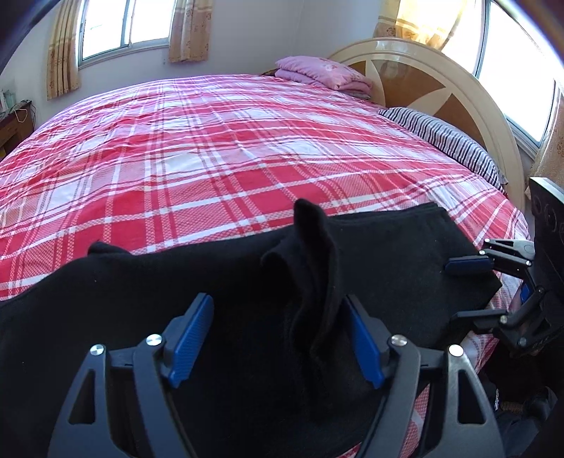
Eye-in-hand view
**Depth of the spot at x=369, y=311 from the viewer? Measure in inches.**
about 4.9 inches

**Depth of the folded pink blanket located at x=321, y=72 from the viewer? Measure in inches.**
about 35.5 inches

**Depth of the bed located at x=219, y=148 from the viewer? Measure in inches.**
about 10.0 inches

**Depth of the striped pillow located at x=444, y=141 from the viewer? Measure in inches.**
about 21.7 inches

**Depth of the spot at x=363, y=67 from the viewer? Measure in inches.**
about 39.7 inches

